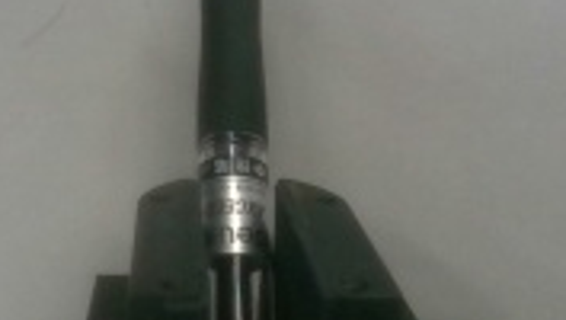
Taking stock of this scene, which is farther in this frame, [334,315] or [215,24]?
[215,24]

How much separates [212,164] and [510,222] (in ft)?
0.199

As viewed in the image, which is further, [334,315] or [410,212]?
[410,212]

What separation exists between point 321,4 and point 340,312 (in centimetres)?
9.7

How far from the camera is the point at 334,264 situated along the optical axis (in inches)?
3.11

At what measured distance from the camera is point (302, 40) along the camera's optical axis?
150 mm

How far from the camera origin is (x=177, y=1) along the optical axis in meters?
0.153

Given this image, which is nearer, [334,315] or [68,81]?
[334,315]

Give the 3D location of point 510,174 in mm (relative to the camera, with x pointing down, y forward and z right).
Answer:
(3, 137, 41)

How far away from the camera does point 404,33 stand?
5.98 inches

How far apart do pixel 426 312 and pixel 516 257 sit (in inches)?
0.77

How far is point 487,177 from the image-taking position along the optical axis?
0.137 metres

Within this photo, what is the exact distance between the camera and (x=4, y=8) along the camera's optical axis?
15.0cm

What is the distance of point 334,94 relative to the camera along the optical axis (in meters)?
0.144

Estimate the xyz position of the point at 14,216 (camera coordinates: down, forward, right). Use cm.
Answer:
(1.1, 12.6, -5.1)

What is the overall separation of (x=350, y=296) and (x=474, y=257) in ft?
0.206

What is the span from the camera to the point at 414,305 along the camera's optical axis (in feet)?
0.405

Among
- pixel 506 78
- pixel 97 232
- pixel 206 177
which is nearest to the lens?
pixel 206 177

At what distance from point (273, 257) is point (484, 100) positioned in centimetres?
6.8

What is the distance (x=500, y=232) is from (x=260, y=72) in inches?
2.10

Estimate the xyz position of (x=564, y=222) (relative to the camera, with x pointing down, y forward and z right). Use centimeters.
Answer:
(1.1, 13.3, 5.0)

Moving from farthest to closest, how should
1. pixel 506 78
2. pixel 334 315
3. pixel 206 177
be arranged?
pixel 506 78 → pixel 206 177 → pixel 334 315

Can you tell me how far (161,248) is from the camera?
0.080m
